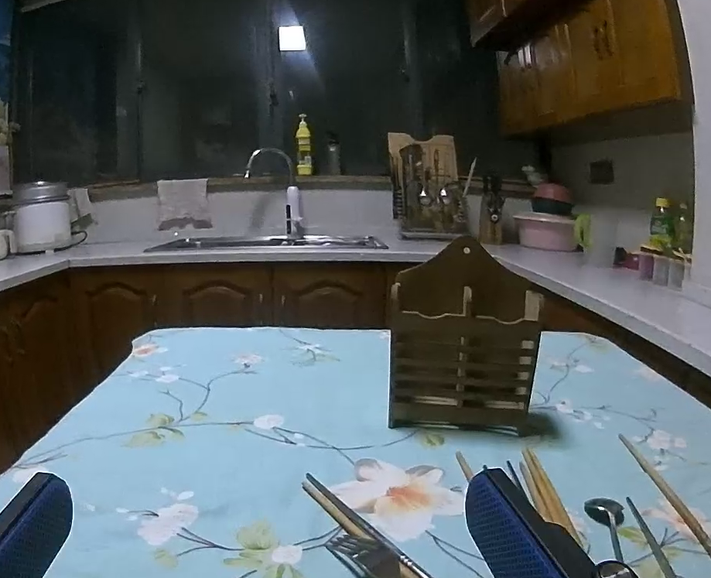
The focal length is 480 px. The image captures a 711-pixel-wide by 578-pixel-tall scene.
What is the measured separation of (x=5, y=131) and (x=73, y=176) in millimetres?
465

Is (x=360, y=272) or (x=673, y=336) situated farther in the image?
(x=360, y=272)

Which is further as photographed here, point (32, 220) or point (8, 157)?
point (8, 157)

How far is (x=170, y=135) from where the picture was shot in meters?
2.045

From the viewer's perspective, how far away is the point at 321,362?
2.072 ft

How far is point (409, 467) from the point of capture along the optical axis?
38.5 cm

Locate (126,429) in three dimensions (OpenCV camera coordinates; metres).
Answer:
(-0.222, 0.136, 0.415)

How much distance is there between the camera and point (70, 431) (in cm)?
39.4

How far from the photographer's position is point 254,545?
0.274 meters

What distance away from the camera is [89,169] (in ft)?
6.630

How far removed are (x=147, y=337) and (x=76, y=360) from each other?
3.287ft

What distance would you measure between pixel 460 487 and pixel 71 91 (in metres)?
2.469

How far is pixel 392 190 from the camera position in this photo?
6.505 feet

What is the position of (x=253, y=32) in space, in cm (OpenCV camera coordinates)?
(-42.5, -122.5, 200.1)

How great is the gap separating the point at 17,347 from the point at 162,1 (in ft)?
5.952

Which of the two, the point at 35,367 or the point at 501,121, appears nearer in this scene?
the point at 35,367

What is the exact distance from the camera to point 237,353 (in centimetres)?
64.9

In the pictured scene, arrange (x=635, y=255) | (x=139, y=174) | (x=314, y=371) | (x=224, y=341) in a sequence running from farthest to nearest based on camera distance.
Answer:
(x=139, y=174) > (x=635, y=255) > (x=224, y=341) > (x=314, y=371)

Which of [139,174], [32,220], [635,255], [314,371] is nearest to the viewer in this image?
[314,371]

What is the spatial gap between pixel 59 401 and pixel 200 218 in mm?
962

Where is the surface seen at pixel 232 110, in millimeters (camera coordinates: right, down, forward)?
(-533, -833, 2044)

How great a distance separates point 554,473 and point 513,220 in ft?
5.676

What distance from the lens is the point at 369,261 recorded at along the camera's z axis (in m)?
1.478
